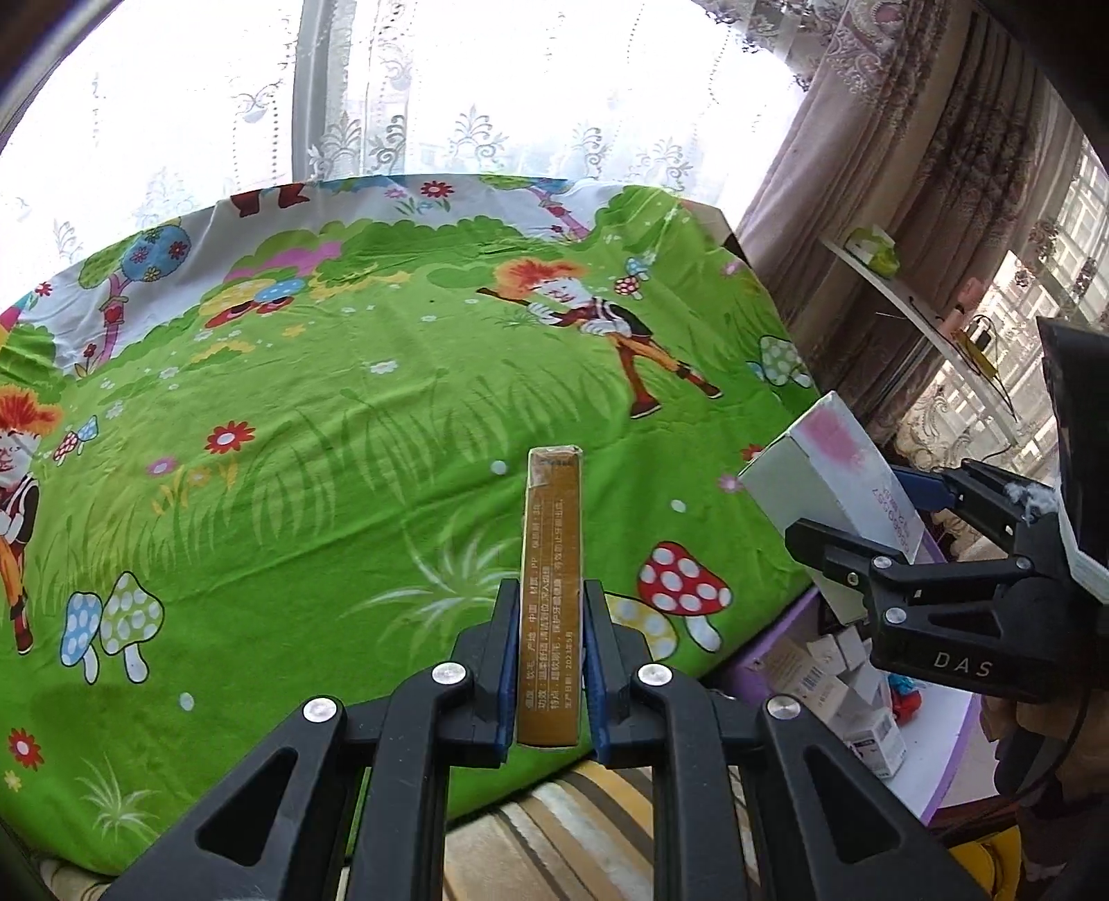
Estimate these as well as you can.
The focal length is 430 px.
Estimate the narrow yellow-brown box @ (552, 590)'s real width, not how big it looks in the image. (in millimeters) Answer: Around 15 mm across.
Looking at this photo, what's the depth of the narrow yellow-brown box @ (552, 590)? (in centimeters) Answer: Depth: 10.1 cm.
